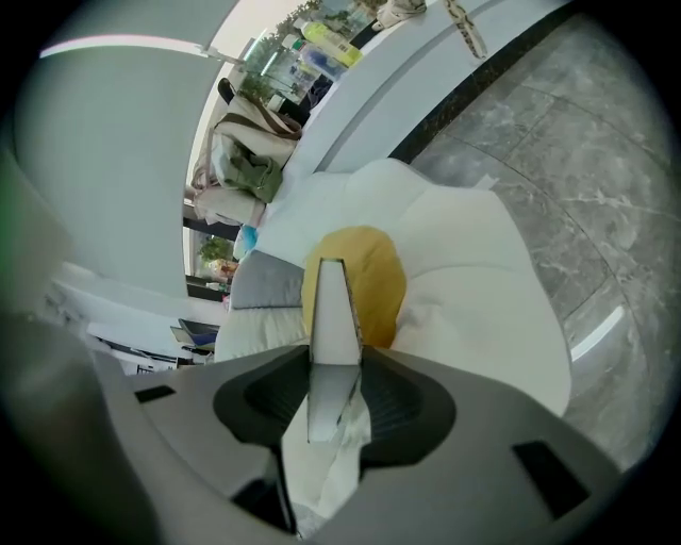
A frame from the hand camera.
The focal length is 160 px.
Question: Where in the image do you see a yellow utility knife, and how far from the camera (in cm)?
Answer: I don't see a yellow utility knife.

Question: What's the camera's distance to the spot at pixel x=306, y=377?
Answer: 9.6cm

